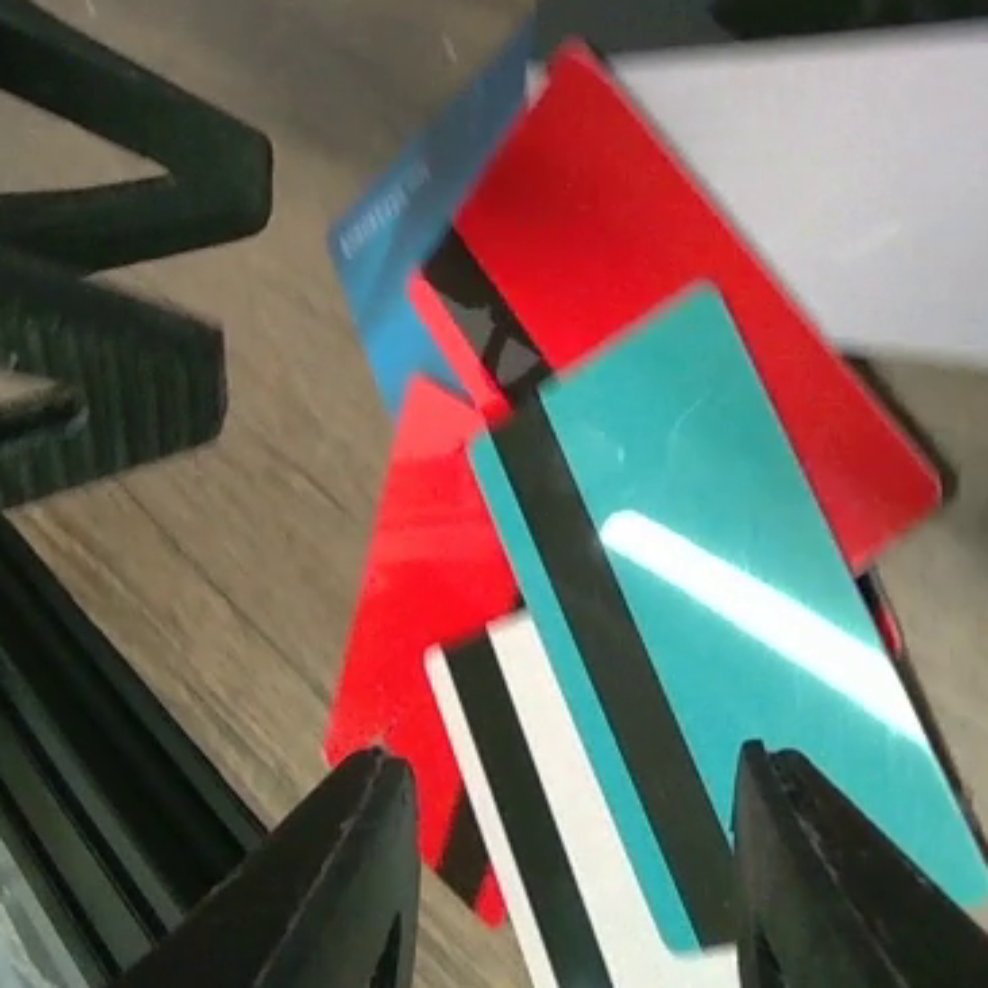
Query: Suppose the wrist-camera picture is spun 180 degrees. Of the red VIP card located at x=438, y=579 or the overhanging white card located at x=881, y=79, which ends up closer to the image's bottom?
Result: the overhanging white card
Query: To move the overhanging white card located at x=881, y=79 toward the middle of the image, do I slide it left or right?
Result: left
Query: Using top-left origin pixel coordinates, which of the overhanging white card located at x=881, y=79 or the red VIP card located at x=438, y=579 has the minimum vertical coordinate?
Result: the overhanging white card
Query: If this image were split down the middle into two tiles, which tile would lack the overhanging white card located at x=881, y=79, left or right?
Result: left
